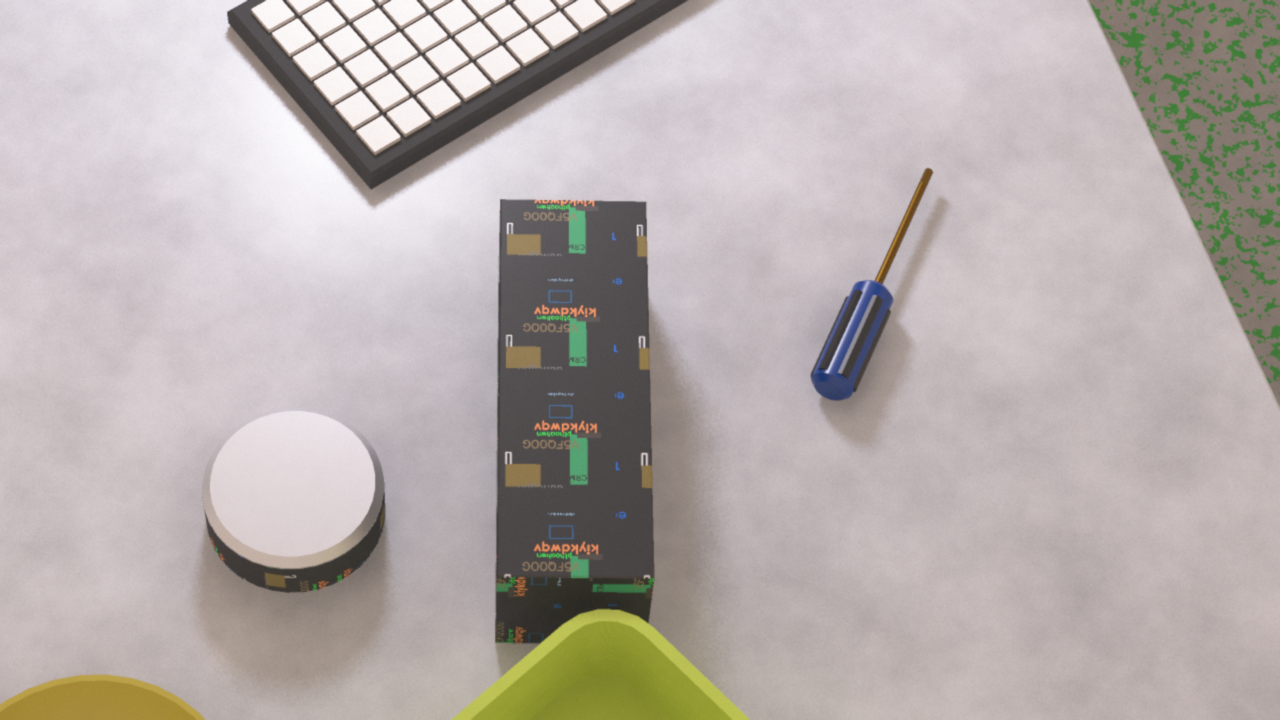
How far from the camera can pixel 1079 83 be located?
5.045 ft

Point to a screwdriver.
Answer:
(860, 321)

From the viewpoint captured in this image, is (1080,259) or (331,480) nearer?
(331,480)

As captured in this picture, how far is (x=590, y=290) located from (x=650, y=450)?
90mm

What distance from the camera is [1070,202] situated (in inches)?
59.02

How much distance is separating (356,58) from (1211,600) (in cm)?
51.3

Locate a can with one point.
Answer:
(294, 500)

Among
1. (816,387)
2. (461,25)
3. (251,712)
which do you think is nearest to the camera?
(251,712)

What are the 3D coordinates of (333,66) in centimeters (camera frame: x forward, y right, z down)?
(149.9, -15.9, -15.2)

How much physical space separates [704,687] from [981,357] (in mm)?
264

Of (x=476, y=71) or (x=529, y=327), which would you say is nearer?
(x=529, y=327)

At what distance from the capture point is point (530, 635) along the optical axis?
1348 mm

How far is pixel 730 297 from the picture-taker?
1.459 meters

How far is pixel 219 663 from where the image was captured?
134.3 centimetres

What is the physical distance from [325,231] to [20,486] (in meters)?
0.203

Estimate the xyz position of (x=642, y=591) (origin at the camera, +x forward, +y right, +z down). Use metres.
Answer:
(1.310, 0.001, 0.105)

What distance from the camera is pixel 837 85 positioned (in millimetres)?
1529

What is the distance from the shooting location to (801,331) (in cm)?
145.1

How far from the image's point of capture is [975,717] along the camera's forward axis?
1350 mm
